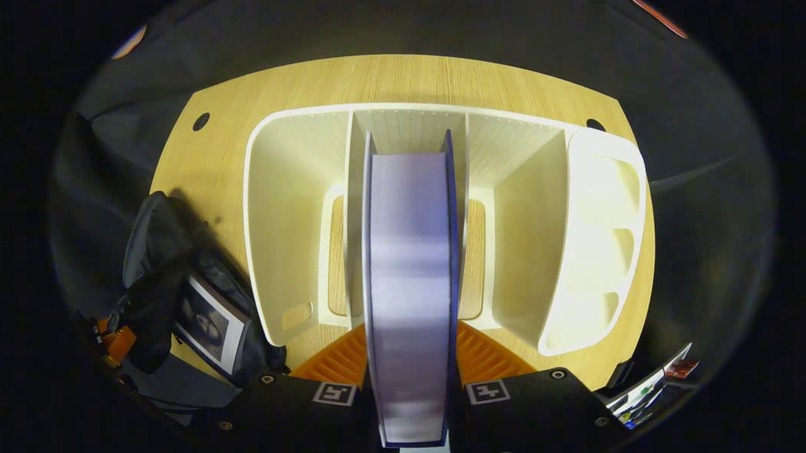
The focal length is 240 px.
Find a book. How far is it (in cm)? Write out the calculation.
Position in the image: (412, 278)
Edge pixels: (364, 290), (459, 288)
Size in the image = sqrt((459 - 364)^2 + (290 - 288)^2) = 95 px
Actual size ≈ 3.8 cm
Depth = focal length * actual size / size in the image = 240 * 3.8 / 95 = 9.6 cm
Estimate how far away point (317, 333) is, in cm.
30.1
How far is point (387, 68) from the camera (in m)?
0.357
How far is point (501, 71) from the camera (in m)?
0.356
